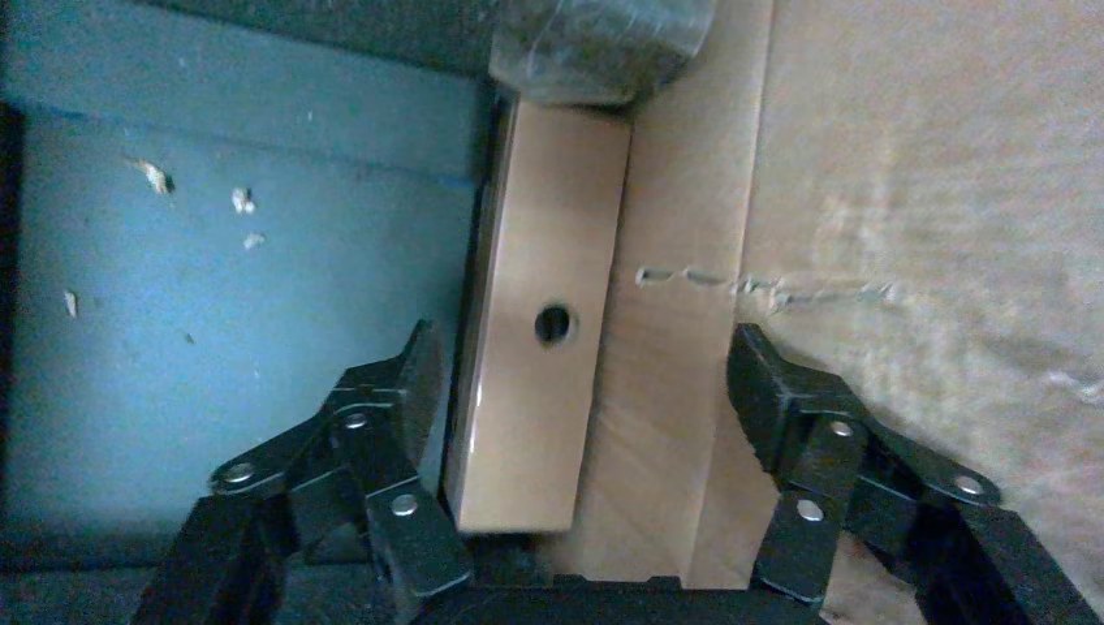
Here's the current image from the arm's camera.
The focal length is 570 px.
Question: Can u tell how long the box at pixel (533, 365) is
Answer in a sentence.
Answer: At full length, the box at pixel (533, 365) measures close to 165 mm.

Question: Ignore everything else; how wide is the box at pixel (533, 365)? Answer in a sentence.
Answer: The real width of the box at pixel (533, 365) is roughly 50 mm.

